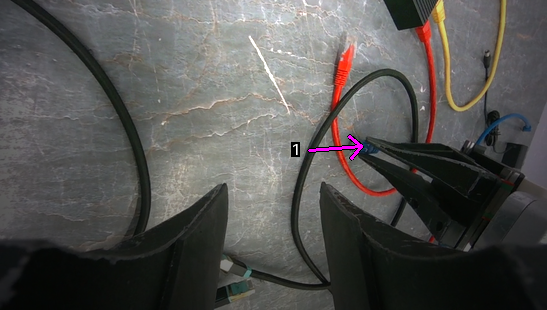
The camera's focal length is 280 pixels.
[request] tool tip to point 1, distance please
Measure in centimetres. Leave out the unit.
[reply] 17.2
